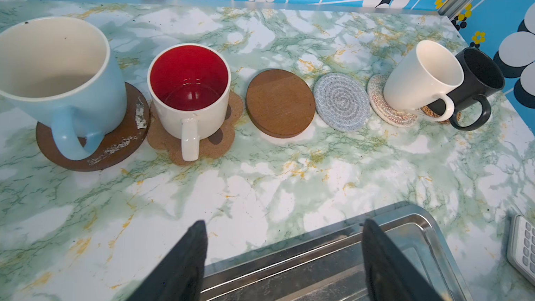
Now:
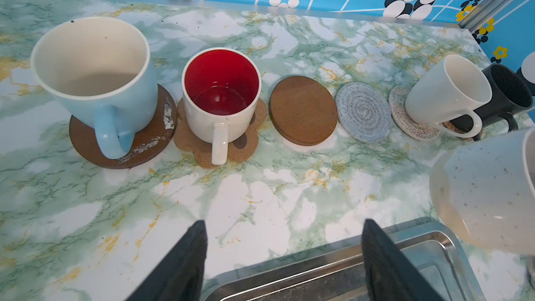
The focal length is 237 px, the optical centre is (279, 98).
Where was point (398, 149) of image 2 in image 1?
[377, 137]
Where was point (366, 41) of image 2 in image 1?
[345, 32]
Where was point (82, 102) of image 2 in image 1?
[36, 104]
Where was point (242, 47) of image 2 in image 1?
[217, 43]
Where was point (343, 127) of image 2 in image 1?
[321, 118]
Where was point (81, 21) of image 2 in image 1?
[35, 22]
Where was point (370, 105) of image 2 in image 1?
[349, 94]
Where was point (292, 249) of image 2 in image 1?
[270, 240]
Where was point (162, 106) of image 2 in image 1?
[134, 106]
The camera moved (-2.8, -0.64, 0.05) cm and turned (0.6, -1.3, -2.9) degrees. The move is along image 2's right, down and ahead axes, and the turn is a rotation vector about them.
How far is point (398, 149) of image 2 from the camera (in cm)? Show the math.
Match in image 1: (377, 137)
Lens distortion: small
Corrected for the turn = (377, 137) rotated by (-0.6, 1.3, 2.9) degrees = (381, 145)
Shift in x = 381 - 398 = -17 px
Pixels from centre = 381 - 279 = 102 px
Depth = (focal length × move right - pixels from centre × move ahead) / shift = (237 × (-2.8) - 102 × 0.05) / (-17) = (-663.6 - 5.1) / (-17) = -668.7 / (-17) = 39.3 cm
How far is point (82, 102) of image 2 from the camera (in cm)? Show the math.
Match in image 1: (36, 104)
Lens distortion: small
Corrected for the turn = (36, 104) rotated by (-0.6, 1.3, 2.9) degrees = (47, 94)
Shift in x = 47 - 82 = -35 px
Pixels from centre = 47 - 279 = -232 px
Depth = (focal length × move right - pixels from centre × move ahead) / shift = (237 × (-2.8) - (-232) × 0.05) / (-35) = (-663.6 - (-11.6)) / (-35) = -652 / (-35) = 18.6 cm
